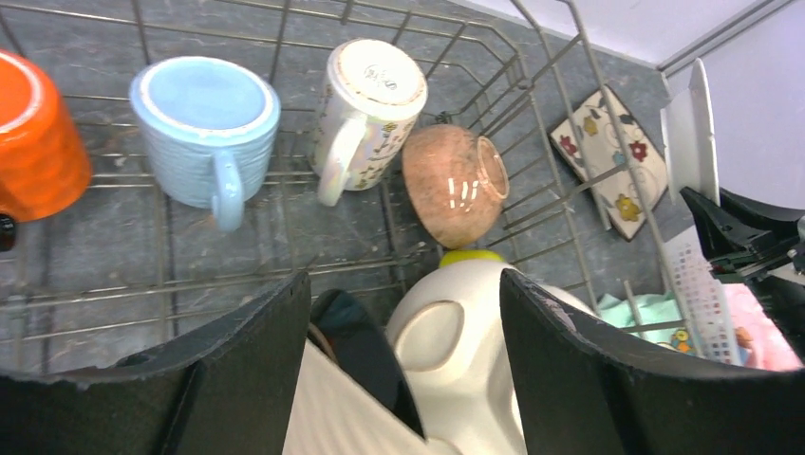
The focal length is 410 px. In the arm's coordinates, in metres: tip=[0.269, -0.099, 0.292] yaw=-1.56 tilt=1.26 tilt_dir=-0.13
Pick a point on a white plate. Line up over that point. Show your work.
White plate: pixel (685, 116)
Going straight down, the gripper lands at: (331, 316)
Gap right in the picture ≈ 0.352 m
Gap up in the picture ≈ 0.218 m
Picture right, in the arm's axes = (cos(yaw), sin(yaw)) = (cos(-1.56), sin(-1.56)) = (0.011, -1.000)
Picture up, in the arm's axes = (-sin(yaw), cos(yaw)) = (1.000, 0.011)
Move = gap right * picture right + gap up * picture up = 0.352 * (0.011, -1.000) + 0.218 * (1.000, 0.011) = (0.222, -0.350) m
Target = tip + move = (0.269, -0.099) + (0.222, -0.350) = (0.491, -0.449) m
Distance to move = sqrt(0.222^2 + (-0.350)^2) = 0.414 m
Lined up before moving (within 0.02 m)? 0.414 >= 0.02, so no
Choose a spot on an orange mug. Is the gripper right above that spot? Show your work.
Orange mug: pixel (46, 168)
Going straight down, the gripper lands at: (331, 316)
Gap right in the picture ≈ -0.179 m
Gap up in the picture ≈ 0.097 m
Picture right, in the arm's axes = (cos(yaw), sin(yaw)) = (cos(-1.56), sin(-1.56)) = (0.011, -1.000)
Picture up, in the arm's axes = (-sin(yaw), cos(yaw)) = (1.000, 0.011)
Move = gap right * picture right + gap up * picture up = -0.179 * (0.011, -1.000) + 0.097 * (1.000, 0.011) = (0.095, 0.180) m
Target = tip + move = (0.269, -0.099) + (0.095, 0.180) = (0.364, 0.081) m
Distance to move = sqrt(0.095^2 + 0.180^2) = 0.204 m
Lined up (within 0.02 m)? 0.204 >= 0.02, so no
